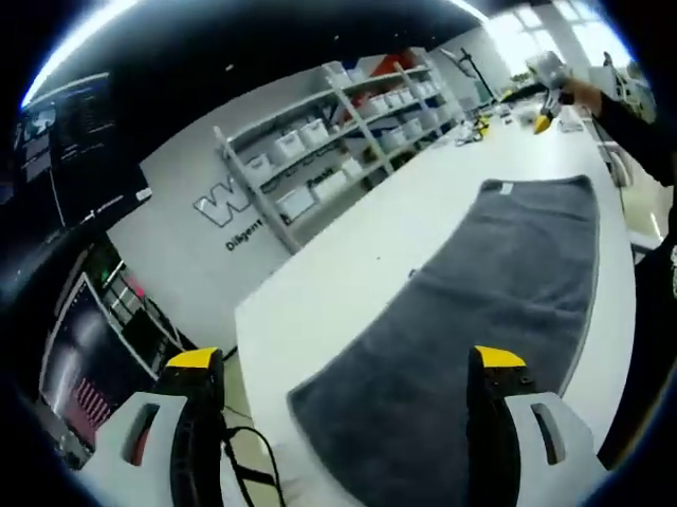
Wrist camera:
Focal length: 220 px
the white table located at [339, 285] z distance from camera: 59.4 cm
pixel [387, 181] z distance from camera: 124.6 cm
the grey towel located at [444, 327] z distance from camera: 30.0 cm
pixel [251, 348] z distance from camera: 57.7 cm
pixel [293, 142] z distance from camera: 205.7 cm
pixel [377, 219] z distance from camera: 83.6 cm
